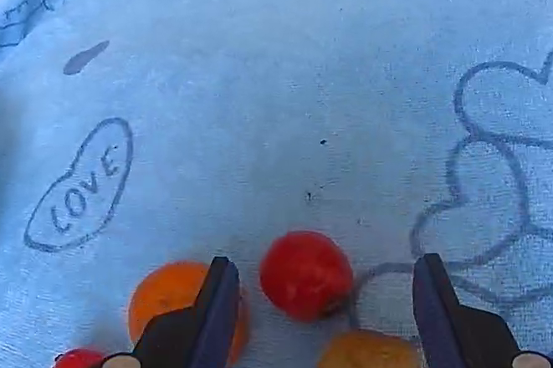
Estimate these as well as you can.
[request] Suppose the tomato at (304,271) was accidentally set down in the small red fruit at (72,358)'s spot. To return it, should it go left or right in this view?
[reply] Right.
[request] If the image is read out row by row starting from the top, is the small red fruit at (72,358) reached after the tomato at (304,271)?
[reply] Yes.
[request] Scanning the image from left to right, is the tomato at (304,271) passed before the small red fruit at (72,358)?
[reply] No.
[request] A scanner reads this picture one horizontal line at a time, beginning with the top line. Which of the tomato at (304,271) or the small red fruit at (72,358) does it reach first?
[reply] The tomato.
